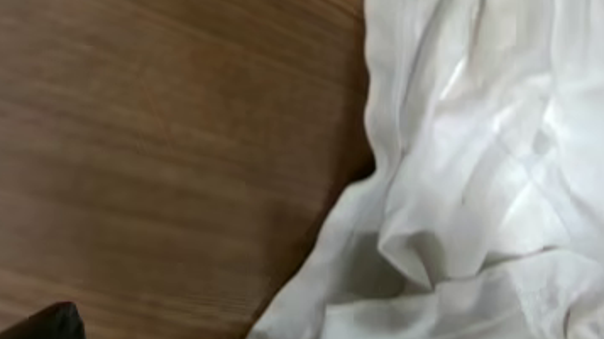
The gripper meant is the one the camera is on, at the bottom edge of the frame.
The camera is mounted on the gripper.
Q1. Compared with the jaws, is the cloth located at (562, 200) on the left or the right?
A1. For the cloth located at (562, 200), it's right.

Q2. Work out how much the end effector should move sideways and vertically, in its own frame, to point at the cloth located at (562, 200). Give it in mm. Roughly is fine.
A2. Move the gripper 89 millimetres right and 56 millimetres down.

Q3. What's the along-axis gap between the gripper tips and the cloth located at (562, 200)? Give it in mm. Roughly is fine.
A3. About 128 millimetres, forward only.

